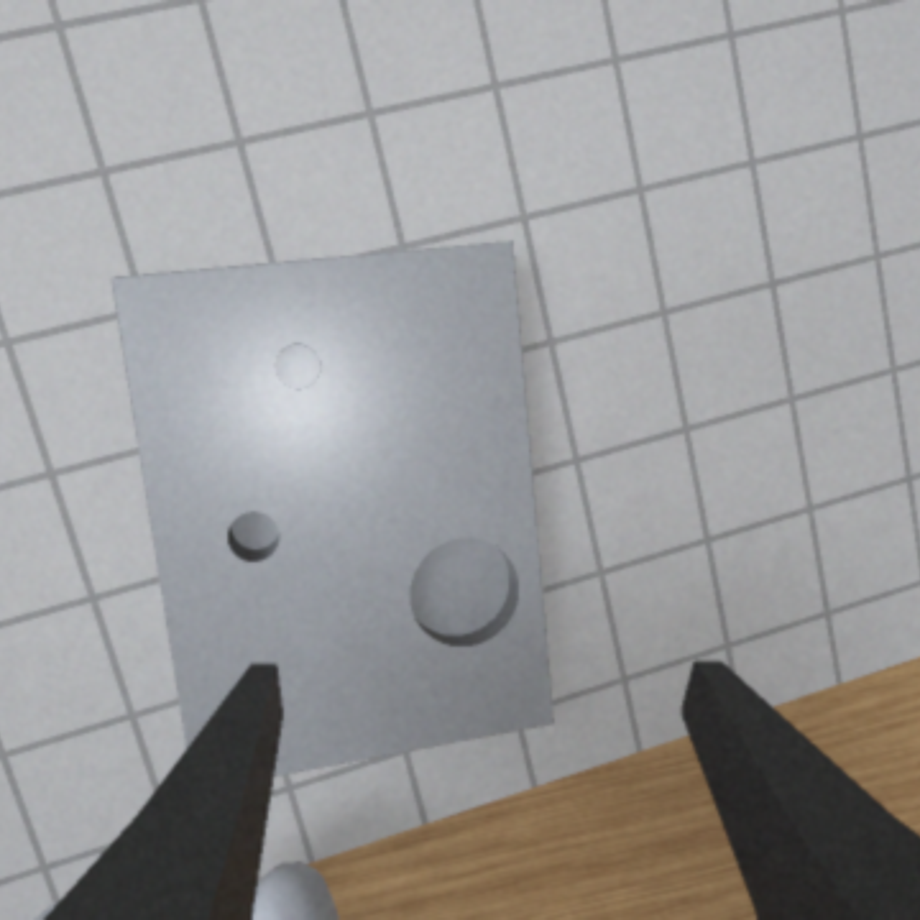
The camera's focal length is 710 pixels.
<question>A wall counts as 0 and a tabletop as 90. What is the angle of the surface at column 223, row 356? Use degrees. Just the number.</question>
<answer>90</answer>
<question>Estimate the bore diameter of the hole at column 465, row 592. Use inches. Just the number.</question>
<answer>0.9</answer>
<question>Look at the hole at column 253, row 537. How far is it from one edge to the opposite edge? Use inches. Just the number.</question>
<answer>0.4</answer>
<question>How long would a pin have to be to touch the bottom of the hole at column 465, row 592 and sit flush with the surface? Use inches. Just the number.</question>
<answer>0.3</answer>
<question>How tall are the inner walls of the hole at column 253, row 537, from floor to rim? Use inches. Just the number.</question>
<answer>0.4</answer>
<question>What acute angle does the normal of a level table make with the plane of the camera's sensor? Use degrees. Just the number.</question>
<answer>75</answer>
